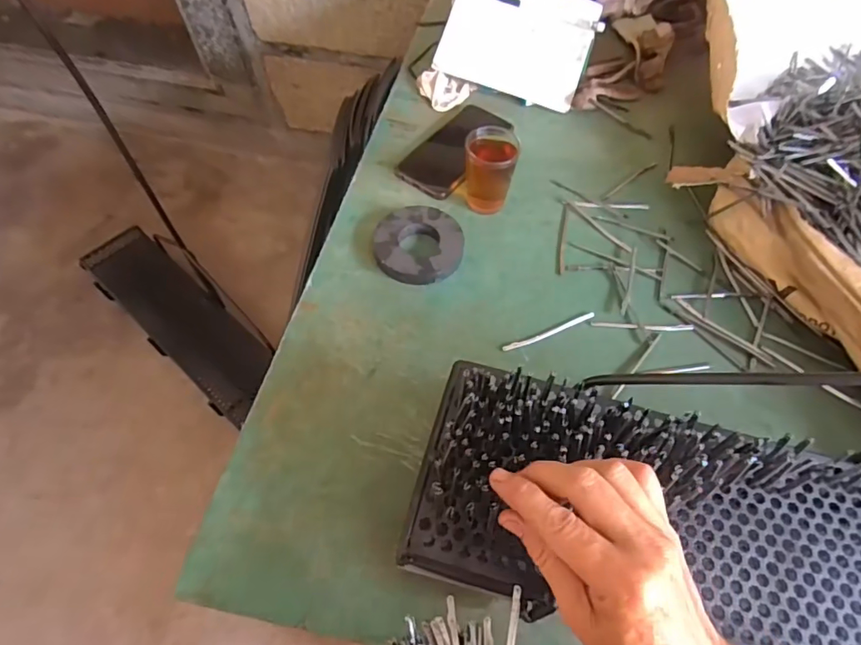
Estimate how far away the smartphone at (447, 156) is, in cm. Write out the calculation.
Edges: (489, 111), (413, 187)
Actual span across the view ≈ 13.5 cm
Span in pixels = √((489 − 413)² + (187 − 111)²) = 107 px
Focal length ≈ 510 px
Depth = focal length × actual span / span in pixels = 510 × 13.5 / 107 = 64.3 cm
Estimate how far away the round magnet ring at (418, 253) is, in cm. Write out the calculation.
Edges: (371, 243), (464, 243)
Actual span across the view ≈ 10.0 cm
Span in pixels = 464 − 371 = 93 px
Depth = focal length × actual span / span in pixels = 510 × 10.0 / 93 = 54.8 cm
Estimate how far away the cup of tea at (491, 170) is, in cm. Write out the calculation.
Edges: (491, 125), (489, 214)
Actual span across the view ≈ 10.2 cm
Span in pixels = √((491 − 489)² + (214 − 125)²) = 89 px
Depth = focal length × actual span / span in pixels = 510 × 10.2 / 89 = 58.4 cm
